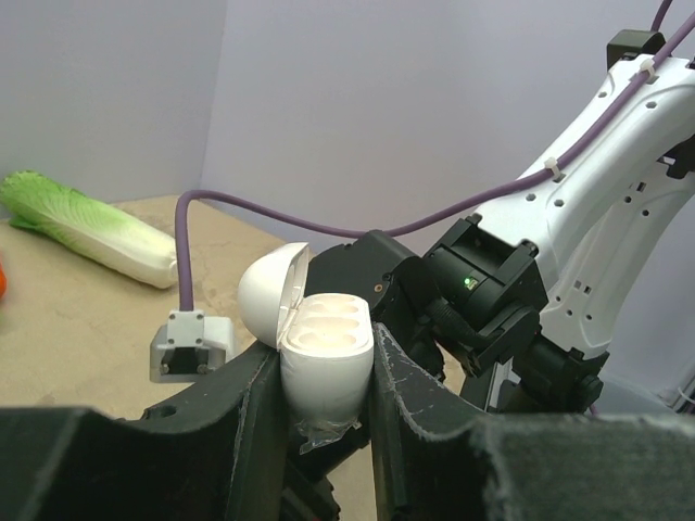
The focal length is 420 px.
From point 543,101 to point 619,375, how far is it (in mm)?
481

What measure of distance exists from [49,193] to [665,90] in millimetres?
704

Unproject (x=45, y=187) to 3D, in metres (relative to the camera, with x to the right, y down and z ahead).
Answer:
(-0.439, -0.109, 0.593)

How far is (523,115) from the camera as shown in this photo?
68.8 cm

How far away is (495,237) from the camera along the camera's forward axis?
0.889 feet

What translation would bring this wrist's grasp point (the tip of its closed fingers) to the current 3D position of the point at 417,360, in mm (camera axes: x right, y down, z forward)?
(45, 33, 101)

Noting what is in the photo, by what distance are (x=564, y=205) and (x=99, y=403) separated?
0.422 m

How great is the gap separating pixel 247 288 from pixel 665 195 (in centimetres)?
39.1

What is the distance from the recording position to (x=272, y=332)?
0.338 feet

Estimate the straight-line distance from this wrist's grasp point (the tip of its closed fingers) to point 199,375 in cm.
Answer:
11.7

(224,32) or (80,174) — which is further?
(224,32)

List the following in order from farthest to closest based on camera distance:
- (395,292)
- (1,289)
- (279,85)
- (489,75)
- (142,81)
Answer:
(279,85) → (142,81) → (489,75) → (1,289) → (395,292)

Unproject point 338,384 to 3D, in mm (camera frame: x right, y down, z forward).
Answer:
(-4, 29, 100)

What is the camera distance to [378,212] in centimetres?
83.0

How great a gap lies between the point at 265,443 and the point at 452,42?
75.5 centimetres

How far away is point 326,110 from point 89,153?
42.6 centimetres

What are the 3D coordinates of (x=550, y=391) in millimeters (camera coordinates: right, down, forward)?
(207, 135, 445)

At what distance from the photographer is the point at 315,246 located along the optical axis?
894 mm

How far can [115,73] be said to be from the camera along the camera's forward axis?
69.7cm

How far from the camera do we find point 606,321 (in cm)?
41.7

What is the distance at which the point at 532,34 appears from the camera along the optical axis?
2.149 ft

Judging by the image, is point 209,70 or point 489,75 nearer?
point 489,75

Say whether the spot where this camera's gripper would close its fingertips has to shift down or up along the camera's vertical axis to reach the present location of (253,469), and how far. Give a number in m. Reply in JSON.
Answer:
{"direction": "down", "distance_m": 0.017}

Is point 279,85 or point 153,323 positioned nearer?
point 153,323

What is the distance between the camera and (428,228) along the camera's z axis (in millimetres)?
800

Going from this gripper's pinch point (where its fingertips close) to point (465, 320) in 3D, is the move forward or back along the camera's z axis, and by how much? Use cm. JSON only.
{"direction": "forward", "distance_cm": 11.2}

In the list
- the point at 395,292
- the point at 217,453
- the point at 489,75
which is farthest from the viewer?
the point at 489,75
